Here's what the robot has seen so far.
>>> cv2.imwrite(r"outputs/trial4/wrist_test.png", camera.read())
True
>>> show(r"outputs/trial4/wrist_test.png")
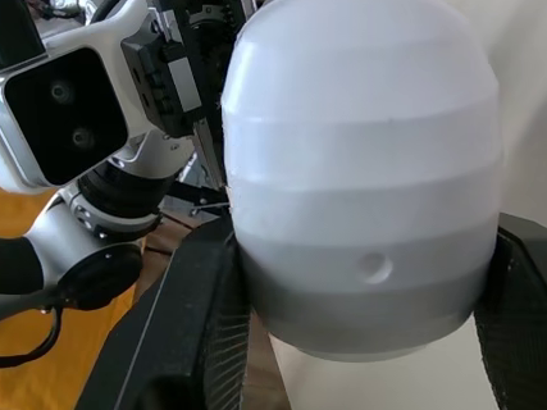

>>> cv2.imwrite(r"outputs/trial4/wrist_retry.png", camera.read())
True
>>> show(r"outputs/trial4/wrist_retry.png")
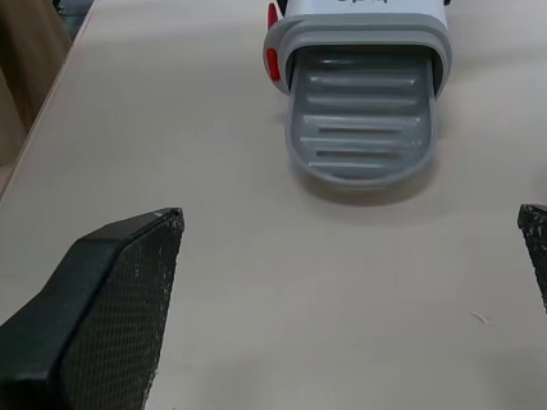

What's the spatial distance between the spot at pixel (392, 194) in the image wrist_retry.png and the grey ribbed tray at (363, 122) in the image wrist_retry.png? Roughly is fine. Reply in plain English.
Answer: That's roughly 3 centimeters.
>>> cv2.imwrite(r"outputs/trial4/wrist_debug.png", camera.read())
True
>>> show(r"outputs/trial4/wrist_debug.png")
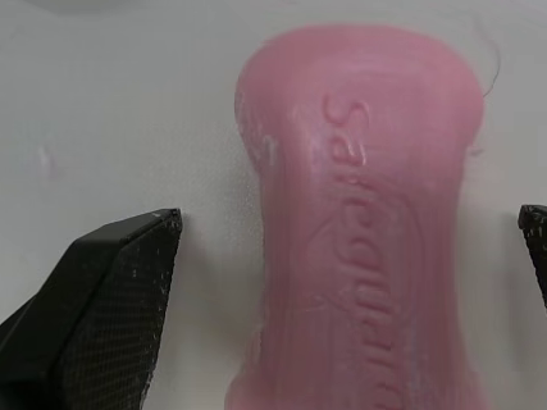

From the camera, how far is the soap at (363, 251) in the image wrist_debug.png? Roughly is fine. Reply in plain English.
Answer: Estimated at 8 centimeters.
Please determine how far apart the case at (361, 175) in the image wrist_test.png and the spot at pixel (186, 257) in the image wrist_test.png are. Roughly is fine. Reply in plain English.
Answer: Around 3 centimeters.
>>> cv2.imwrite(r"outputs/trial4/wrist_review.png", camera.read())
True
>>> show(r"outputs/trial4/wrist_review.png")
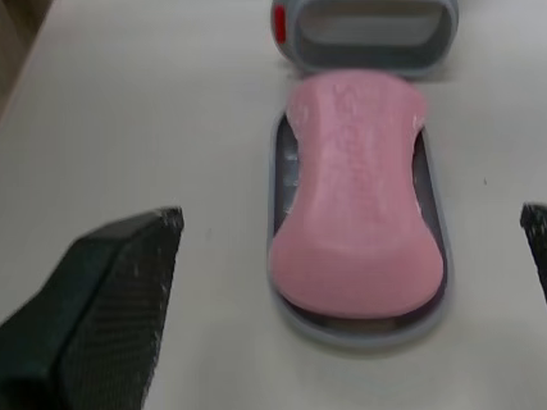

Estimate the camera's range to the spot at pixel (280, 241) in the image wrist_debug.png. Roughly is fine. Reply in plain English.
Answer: About 8 centimeters from the camera.
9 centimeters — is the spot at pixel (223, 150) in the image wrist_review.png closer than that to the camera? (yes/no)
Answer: No.
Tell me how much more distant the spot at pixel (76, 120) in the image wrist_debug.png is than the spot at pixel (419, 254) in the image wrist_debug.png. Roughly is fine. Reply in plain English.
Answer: by 3 centimeters
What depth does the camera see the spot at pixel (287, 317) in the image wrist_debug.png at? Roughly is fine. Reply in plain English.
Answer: Looks like 8 centimeters.
